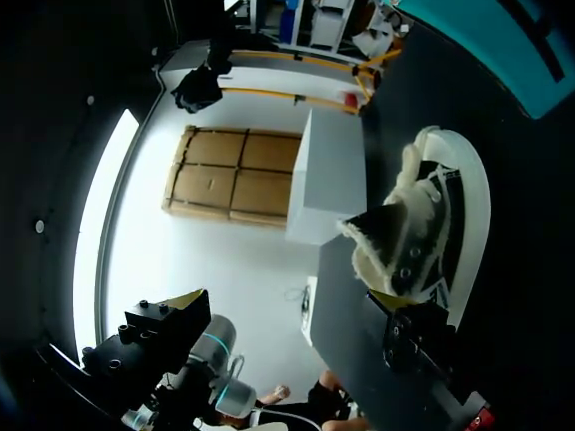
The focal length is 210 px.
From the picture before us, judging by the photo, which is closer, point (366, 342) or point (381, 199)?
point (366, 342)

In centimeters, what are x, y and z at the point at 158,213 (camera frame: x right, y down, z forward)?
(-110.4, -2.2, 157.3)

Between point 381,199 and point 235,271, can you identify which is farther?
point 235,271

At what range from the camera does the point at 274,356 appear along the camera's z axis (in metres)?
1.388

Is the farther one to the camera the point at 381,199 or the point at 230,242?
the point at 230,242

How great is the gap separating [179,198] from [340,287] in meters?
1.435

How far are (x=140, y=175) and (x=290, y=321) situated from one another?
1876 mm

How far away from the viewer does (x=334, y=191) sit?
436 mm

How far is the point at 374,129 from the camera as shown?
428 mm

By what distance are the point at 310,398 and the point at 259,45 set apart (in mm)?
2949

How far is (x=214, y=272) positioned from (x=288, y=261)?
57.4 cm

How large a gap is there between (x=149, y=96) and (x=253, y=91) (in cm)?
167.8

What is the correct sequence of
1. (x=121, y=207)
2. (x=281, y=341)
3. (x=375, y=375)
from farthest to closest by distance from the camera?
(x=121, y=207) > (x=281, y=341) > (x=375, y=375)

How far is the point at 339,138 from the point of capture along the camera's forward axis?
48.0cm

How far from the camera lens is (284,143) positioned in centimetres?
168.7

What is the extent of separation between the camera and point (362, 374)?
0.937ft

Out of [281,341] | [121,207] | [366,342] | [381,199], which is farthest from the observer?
[121,207]

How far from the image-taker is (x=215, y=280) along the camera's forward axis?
4.889ft

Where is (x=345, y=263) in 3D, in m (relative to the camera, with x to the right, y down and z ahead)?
(0.146, 0.121, 0.511)

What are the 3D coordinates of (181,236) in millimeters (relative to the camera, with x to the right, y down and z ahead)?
(-852, 165, 1546)

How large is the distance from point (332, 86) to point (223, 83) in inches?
46.75

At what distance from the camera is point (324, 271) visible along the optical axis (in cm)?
69.4

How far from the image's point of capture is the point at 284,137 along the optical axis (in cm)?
170.3
